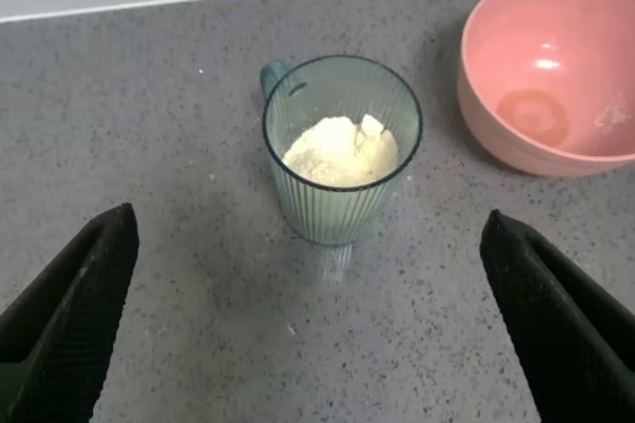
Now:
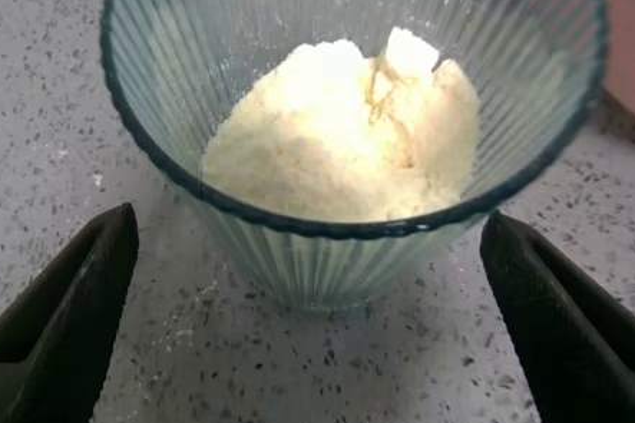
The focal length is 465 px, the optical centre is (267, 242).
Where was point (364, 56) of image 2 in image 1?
[353, 124]
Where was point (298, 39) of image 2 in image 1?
[323, 116]
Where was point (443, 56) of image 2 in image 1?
[384, 128]
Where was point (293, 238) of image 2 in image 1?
[317, 191]
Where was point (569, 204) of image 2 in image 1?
[460, 197]
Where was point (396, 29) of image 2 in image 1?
[366, 115]
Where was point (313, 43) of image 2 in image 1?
[330, 117]
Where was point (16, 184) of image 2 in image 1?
[167, 177]
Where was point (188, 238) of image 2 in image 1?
[261, 208]
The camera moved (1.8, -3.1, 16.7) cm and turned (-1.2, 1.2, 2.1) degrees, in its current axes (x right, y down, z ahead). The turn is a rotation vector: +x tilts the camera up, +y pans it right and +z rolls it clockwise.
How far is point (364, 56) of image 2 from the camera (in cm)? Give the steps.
Match in image 1: (353, 124)
Lens distortion: small
Corrected for the turn = (353, 124) rotated by (1.2, -1.2, -2.1) degrees = (339, 111)
Disparity in y = 111 - 56 = 55 px
Pixels from centre = 111 - 242 = -131 px
Depth = (focal length · move down - pixels from centre · move ahead) / disparity = (465 · (-3.1) - (-131) · 16.7) / 55 = (-1441.5 - (-2187.7)) / 55 = 746.2 / 55 = 13.6 cm
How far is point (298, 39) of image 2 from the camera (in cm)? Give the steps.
Match in image 1: (323, 116)
Lens distortion: small
Corrected for the turn = (323, 116) rotated by (1.2, -1.2, -2.1) degrees = (309, 104)
Disparity in y = 104 - 39 = 65 px
Pixels from centre = 104 - 242 = -138 px
Depth = (focal length · move down - pixels from centre · move ahead) / disparity = (465 · (-3.1) - (-138) · 16.7) / 65 = (-1441.5 - (-2304.6)) / 65 = 863.1 / 65 = 13.3 cm
